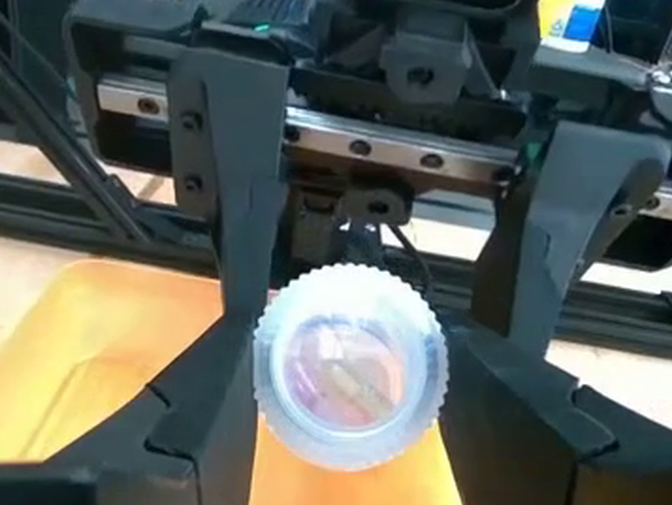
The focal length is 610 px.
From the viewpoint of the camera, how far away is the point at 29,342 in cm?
30.4

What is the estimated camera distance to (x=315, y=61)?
16.5 cm

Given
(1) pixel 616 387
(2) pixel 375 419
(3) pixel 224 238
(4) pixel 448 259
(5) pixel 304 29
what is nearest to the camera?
(2) pixel 375 419

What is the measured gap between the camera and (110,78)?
16.7cm

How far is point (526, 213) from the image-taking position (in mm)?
148

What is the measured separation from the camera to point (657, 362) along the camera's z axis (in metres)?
0.506

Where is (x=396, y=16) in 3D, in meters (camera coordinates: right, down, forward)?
(0.016, -0.063, 0.160)

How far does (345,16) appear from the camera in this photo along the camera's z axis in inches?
6.29

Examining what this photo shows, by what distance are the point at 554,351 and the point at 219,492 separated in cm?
46.3

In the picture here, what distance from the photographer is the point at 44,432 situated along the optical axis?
0.323 metres

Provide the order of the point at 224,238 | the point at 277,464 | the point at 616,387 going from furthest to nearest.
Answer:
the point at 616,387 → the point at 277,464 → the point at 224,238

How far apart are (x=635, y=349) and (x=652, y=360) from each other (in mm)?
15

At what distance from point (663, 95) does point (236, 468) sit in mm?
143

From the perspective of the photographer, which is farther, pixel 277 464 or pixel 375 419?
pixel 277 464

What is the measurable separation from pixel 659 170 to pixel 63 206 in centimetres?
46.6

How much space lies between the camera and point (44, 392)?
0.332 m

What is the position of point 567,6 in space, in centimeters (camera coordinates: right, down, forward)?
(34.3, -36.8, 91.9)

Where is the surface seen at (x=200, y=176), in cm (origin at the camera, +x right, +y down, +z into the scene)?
(-3.8, -2.1, 16.8)

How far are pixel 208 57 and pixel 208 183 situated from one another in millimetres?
37

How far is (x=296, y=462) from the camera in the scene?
344mm

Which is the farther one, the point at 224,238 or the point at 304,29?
the point at 304,29

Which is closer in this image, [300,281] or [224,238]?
[300,281]
